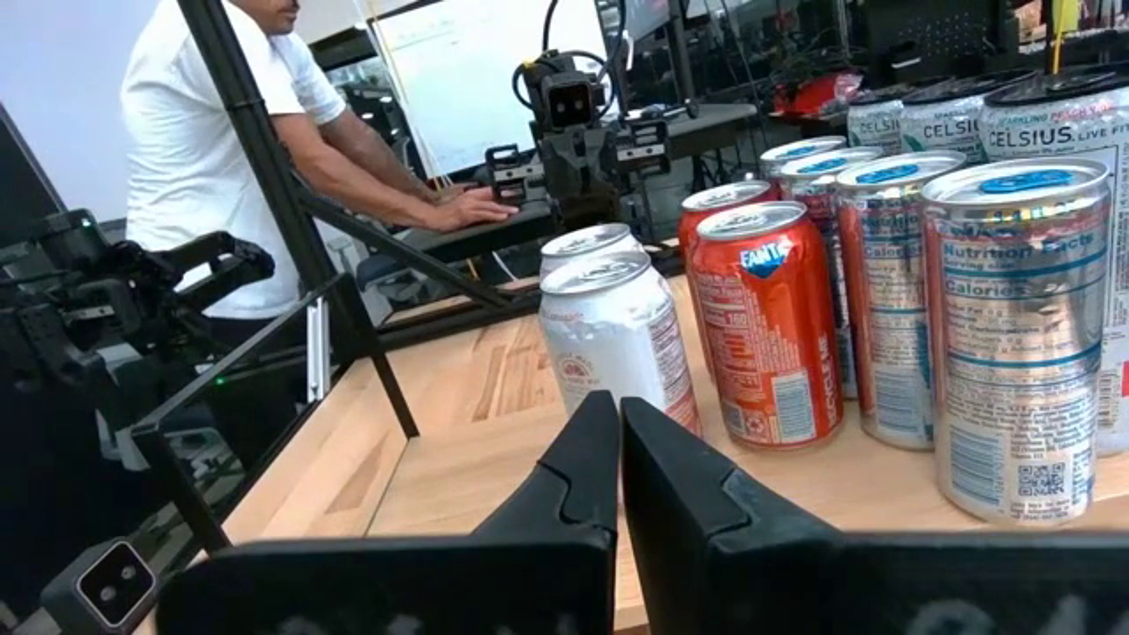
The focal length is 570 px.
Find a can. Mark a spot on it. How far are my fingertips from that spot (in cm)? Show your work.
Where the fingertips would meet: pixel (630, 414), depth ≈ 10.9 cm
Can: pixel (759, 254), depth ≈ 26.1 cm
Forward = object depth - fingertip depth = 26.1 - 10.9 = 15.2 cm
Right of the fingertips ≈ 7.4 cm
Down from the fingertips ≈ -4.7 cm
Straight-line distance = √(forward² + right² + down²) = √(15.2² + 7.4² + (-4.7)²) = 17.5 cm
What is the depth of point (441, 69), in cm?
305.2
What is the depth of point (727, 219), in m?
0.294
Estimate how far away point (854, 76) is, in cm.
246.5
